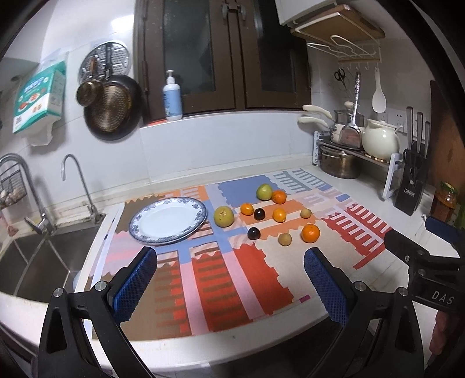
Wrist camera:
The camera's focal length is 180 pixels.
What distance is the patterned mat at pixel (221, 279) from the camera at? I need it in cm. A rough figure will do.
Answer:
28 cm, roughly.
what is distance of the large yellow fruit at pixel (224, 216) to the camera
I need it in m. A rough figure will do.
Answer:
Around 0.40 m.
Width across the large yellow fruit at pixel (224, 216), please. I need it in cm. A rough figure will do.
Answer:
Looks like 5 cm.
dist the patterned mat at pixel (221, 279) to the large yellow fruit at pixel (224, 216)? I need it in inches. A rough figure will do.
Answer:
Close to 6 in.
